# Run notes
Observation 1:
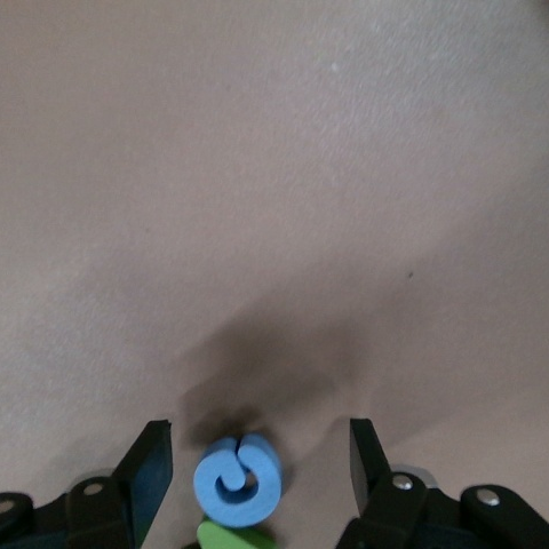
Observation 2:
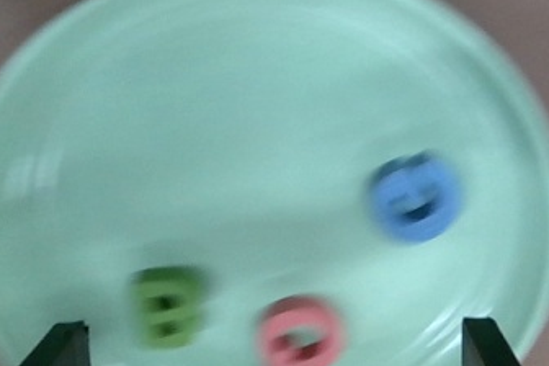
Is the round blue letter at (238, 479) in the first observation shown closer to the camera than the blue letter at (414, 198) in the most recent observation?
Yep.
